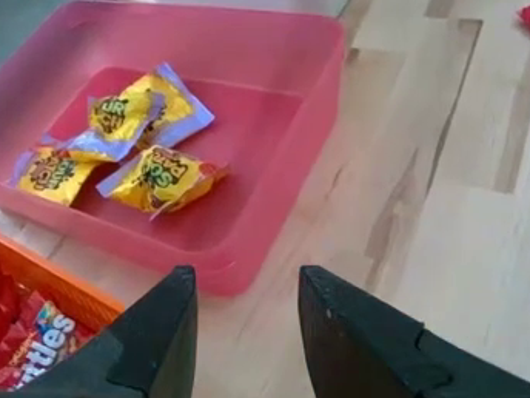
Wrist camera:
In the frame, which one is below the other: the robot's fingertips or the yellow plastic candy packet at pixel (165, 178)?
The robot's fingertips
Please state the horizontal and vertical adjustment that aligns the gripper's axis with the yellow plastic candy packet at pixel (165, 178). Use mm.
35 mm to the left, 42 mm down
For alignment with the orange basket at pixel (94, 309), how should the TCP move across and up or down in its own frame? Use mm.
69 mm to the left, 92 mm down
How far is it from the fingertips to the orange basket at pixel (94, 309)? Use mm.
Roughly 178 mm
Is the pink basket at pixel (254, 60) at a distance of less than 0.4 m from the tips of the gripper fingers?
Yes
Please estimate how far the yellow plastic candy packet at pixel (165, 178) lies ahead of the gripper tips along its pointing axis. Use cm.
Roughly 21.0 cm
